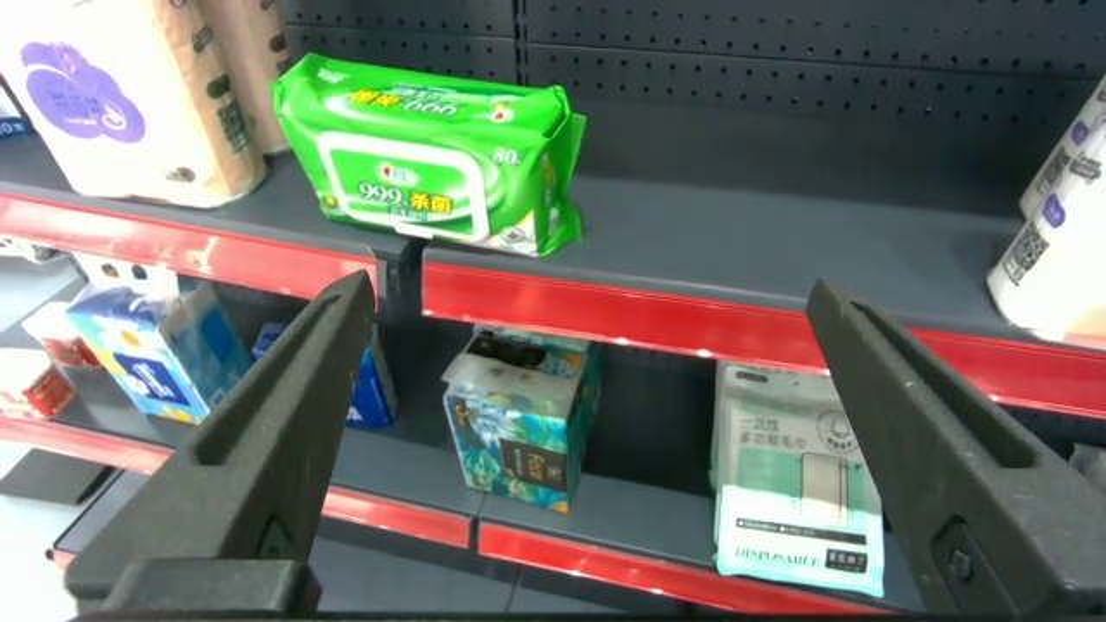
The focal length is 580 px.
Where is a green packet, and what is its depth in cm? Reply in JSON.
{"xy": [436, 154], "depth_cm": 34.9}
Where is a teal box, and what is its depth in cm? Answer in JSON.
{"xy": [166, 346], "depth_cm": 70.8}
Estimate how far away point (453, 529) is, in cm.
68.7
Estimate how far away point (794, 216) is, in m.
0.44
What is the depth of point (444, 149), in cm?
34.7
